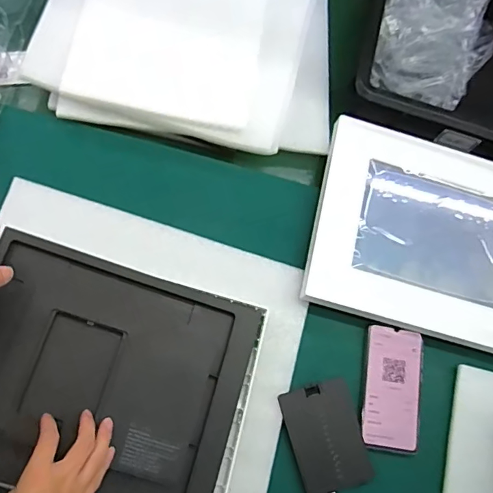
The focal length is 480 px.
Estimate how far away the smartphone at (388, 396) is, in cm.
56.9
